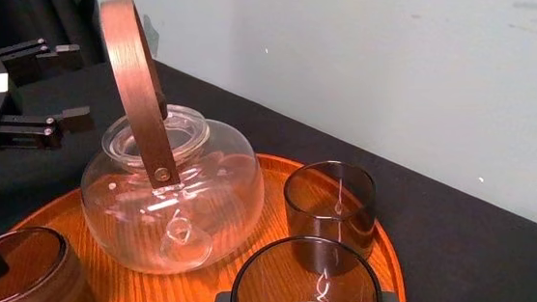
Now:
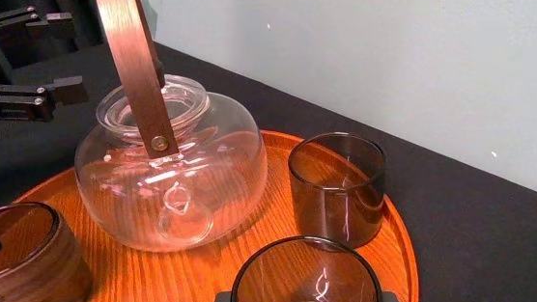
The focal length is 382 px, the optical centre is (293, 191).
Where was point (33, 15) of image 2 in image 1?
[43, 47]
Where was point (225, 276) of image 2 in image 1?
hidden
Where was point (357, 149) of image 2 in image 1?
[350, 174]
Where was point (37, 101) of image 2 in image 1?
[47, 132]
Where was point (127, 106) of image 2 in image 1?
[131, 137]
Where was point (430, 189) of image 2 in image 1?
[420, 213]
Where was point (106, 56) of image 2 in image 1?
[108, 75]
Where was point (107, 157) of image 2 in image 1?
[112, 185]
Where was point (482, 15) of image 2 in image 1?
[467, 51]
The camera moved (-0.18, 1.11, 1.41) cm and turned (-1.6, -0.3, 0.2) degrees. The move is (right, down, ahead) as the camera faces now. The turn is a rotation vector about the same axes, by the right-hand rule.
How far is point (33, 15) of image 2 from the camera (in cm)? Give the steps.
In image 1: (43, 47)
Lens distortion: small
With the camera's turn undone = (43, 47) rotated by (1.6, 0.3, -0.2) degrees = (43, 36)
Disparity in y = 36 − 15 = 21 px
Pixels from centre = 36 − 191 = -155 px
Depth = (focal length × move down − pixels from centre × move ahead) ÷ disparity = (382 × 1.11 − (-155) × 1.41) ÷ 21 = (424.02 − (-218.55)) ÷ 21 = 642.57 ÷ 21 = 30.6 cm
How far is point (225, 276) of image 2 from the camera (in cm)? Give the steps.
In image 1: hidden, so can't triangulate
Depth ≈ 26.3 cm
